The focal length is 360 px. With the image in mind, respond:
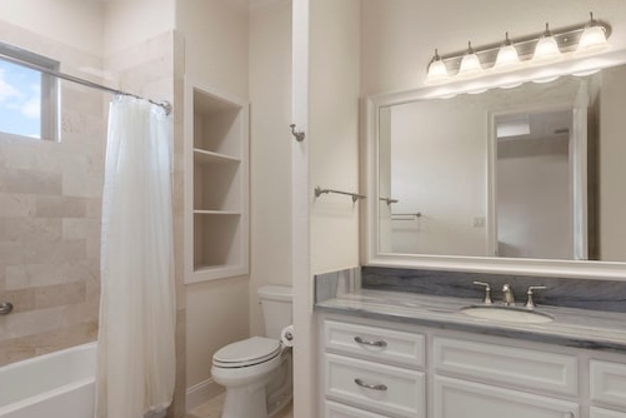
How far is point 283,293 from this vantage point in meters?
2.43

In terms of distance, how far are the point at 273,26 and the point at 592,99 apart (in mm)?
2114

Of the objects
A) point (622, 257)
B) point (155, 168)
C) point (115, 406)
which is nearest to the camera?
point (622, 257)

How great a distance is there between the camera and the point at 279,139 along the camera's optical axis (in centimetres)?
267

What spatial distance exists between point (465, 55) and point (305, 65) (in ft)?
2.81

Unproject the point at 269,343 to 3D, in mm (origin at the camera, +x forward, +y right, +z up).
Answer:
(2218, -267, -831)

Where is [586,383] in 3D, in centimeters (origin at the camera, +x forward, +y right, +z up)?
(120, 95, -61)

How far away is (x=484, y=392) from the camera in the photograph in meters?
1.37

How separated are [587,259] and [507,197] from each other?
1.48ft

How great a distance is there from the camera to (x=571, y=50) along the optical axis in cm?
168

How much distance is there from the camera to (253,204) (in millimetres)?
2770

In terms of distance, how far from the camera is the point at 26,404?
1.63 metres

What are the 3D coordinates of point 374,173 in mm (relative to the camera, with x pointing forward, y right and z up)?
(2169, 371, 211)

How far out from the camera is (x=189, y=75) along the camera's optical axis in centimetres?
239

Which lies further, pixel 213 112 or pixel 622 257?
pixel 213 112

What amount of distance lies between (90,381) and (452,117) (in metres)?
2.36

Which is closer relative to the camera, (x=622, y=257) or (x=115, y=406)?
(x=622, y=257)

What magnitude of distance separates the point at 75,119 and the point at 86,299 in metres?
1.20

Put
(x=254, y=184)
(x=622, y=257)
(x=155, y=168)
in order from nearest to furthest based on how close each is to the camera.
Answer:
(x=622, y=257) → (x=155, y=168) → (x=254, y=184)

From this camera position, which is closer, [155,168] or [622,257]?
[622,257]

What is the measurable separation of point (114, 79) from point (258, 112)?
100cm

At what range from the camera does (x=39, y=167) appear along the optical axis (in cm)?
229

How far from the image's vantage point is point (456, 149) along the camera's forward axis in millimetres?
1995
